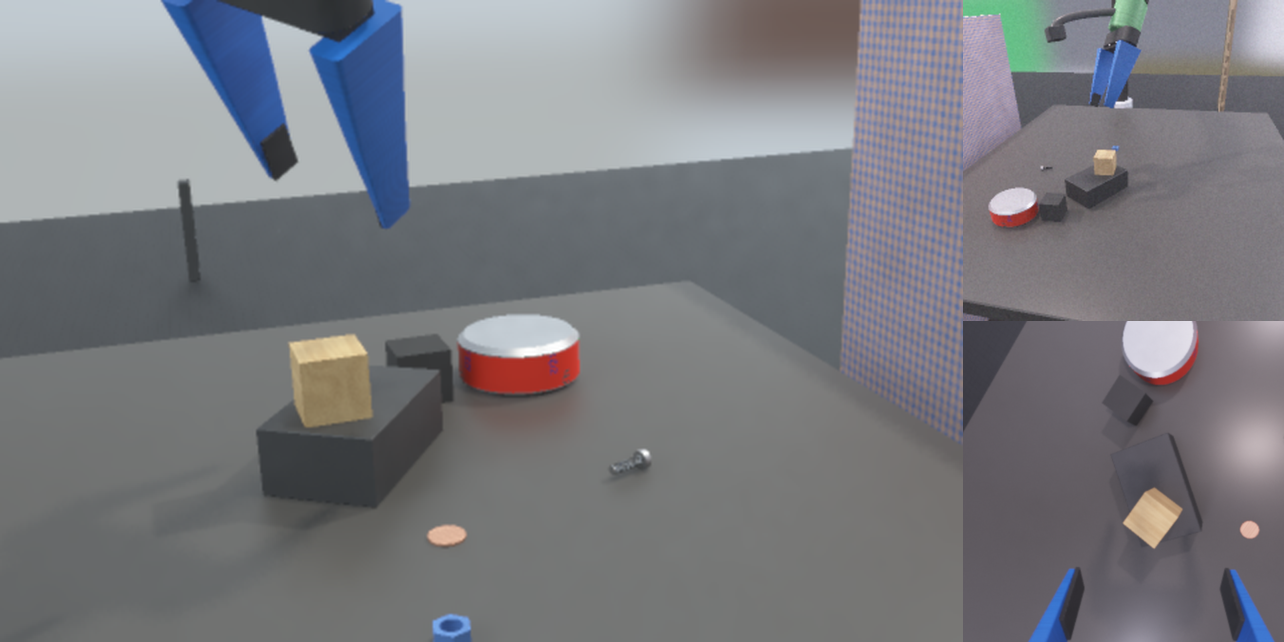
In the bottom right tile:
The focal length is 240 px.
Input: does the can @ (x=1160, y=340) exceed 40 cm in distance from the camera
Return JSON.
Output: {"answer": false}
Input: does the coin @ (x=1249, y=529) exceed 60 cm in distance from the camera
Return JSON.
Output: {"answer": false}
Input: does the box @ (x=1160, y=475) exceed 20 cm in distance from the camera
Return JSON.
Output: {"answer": true}
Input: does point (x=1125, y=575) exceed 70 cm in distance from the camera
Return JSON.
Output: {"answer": false}
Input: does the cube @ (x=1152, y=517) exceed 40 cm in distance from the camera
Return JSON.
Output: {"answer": false}
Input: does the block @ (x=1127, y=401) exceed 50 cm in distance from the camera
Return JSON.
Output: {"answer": false}
